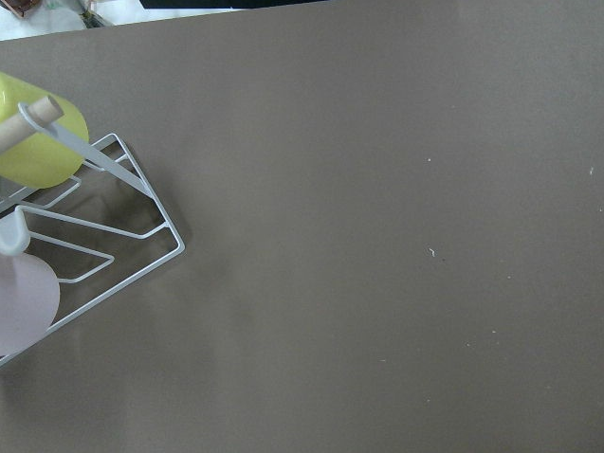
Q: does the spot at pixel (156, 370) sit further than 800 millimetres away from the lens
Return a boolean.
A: false
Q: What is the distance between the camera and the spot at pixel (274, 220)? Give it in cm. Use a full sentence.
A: The spot at pixel (274, 220) has a depth from the camera of 40.7 centimetres.
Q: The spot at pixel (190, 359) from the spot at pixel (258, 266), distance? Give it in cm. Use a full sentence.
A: Between the spot at pixel (190, 359) and the spot at pixel (258, 266), the distance is 10.1 centimetres.
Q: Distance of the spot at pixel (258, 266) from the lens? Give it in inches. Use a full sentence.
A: From the viewpoint of this photo, the spot at pixel (258, 266) is 15.8 inches away.
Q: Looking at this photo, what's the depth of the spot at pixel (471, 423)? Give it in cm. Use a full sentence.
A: In this image, the depth of the spot at pixel (471, 423) is roughly 37.0 centimetres.
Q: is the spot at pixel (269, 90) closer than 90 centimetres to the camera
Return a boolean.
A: true
